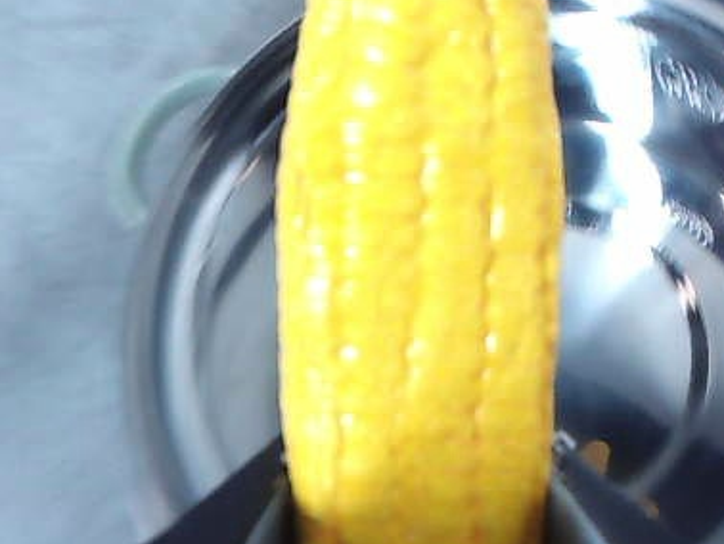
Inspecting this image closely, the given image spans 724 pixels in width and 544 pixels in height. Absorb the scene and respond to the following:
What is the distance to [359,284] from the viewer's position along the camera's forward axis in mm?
100

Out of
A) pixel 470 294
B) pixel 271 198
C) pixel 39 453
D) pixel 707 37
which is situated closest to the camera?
pixel 470 294

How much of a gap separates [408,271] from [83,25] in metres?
0.494

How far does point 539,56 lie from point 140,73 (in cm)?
43.8

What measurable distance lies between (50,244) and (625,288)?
309 mm

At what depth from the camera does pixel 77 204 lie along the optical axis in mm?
487

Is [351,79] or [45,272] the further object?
[45,272]

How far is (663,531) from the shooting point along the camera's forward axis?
0.098m

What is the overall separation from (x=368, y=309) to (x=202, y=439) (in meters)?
0.188

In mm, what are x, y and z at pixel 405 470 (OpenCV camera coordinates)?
(5, 23, 101)

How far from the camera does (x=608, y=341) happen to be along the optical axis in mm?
336

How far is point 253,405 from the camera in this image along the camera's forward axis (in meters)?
0.300

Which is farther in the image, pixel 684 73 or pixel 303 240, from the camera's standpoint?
pixel 684 73

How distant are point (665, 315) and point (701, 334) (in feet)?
0.058

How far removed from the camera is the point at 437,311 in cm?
9.9

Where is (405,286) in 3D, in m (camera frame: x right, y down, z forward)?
(0.005, 0.002, 0.099)

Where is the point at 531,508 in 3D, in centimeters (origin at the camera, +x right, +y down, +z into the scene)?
(2.1, 3.0, 10.6)

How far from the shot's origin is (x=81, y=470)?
16.73 inches

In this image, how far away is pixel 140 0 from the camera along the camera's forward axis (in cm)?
53.3

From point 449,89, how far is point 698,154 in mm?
220

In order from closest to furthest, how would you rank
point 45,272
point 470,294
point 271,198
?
point 470,294
point 271,198
point 45,272

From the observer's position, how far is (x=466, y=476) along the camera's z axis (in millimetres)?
101

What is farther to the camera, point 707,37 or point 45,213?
point 45,213
